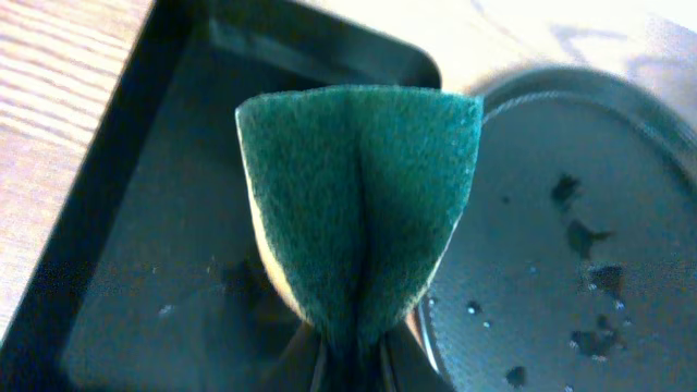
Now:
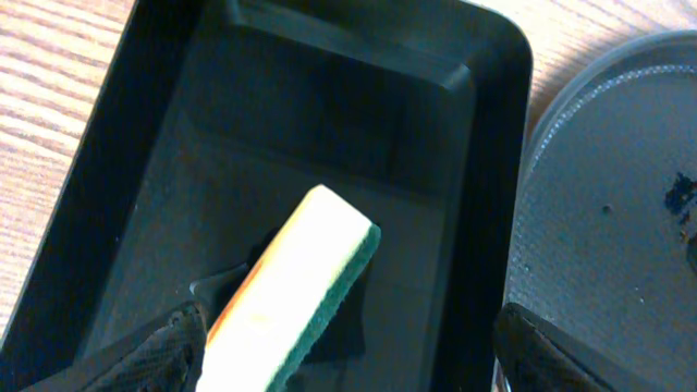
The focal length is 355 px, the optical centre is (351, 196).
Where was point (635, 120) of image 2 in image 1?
[530, 132]
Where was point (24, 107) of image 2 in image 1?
[40, 103]
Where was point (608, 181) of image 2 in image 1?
[508, 177]
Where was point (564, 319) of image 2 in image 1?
[472, 282]
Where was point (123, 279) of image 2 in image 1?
[121, 242]
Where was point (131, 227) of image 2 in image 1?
[128, 201]
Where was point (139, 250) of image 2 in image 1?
[135, 220]
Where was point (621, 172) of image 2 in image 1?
[519, 171]
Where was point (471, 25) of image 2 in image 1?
[400, 55]
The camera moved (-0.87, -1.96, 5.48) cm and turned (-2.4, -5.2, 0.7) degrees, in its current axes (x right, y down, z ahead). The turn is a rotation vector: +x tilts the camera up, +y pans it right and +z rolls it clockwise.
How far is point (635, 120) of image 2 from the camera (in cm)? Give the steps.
In image 1: (530, 132)
Lens distortion: small
Without the rotation = (530, 132) rotated by (2.4, 5.2, -0.7) degrees = (573, 110)
Disparity in x = 573 - 635 = -62 px
Pixels from centre = 573 - 351 = 222 px
Depth = (focal length × move right - pixels from centre × move ahead) / disparity = (355 × (-0.87) - 222 × 5.48) / (-62) = (-308.85 - 1216.56) / (-62) = -1525.41 / (-62) = 24.6 cm
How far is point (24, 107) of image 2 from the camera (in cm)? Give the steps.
In image 1: (40, 103)
Lens distortion: small
Without the rotation = (40, 103) rotated by (2.4, 5.2, -0.7) degrees = (89, 98)
Disparity in x = 89 - 24 = 65 px
Pixels from centre = 89 - 351 = -262 px
Depth = (focal length × move right - pixels from centre × move ahead) / disparity = (355 × (-0.87) - (-262) × 5.48) / 65 = (-308.85 - (-1435.76)) / 65 = 1126.91 / 65 = 17.3 cm
